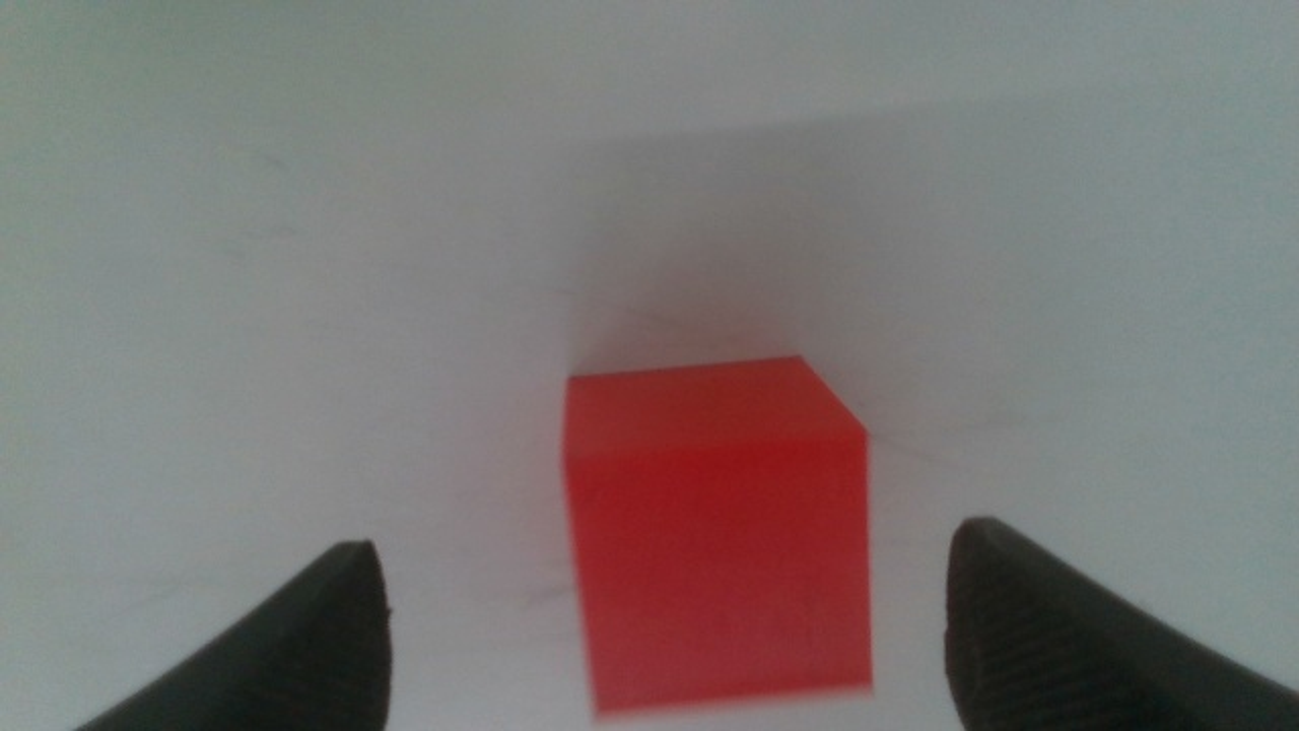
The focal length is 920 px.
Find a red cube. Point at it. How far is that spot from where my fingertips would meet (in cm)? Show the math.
Where the fingertips would meet: pixel (680, 605), depth ≈ 11.9 cm
Red cube: pixel (715, 449), depth ≈ 14.3 cm
Ahead = object depth - fingertip depth = 14.3 - 11.9 = 2.4 cm
Right of the fingertips ≈ 0.6 cm
Down from the fingertips ≈ -1.8 cm
Straight-line distance = √(ahead² + right² + down²) = √(2.4² + 0.6² + (-1.8)²) = 3.1 cm
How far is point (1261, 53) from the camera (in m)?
0.18
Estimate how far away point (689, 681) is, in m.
0.15
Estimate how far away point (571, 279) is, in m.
0.18
